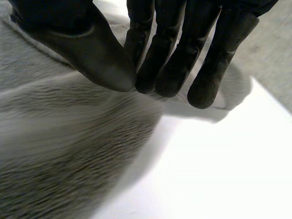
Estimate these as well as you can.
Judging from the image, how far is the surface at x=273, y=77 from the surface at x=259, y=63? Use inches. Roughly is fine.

3 inches

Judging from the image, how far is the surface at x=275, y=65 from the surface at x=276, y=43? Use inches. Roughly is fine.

3 inches

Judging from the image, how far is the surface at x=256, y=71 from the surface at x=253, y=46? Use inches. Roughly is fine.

4 inches

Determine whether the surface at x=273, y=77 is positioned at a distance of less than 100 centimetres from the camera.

yep

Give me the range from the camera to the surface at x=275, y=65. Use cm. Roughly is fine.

Maybe 63 centimetres.

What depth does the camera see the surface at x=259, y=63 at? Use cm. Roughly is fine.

Close to 66 centimetres.

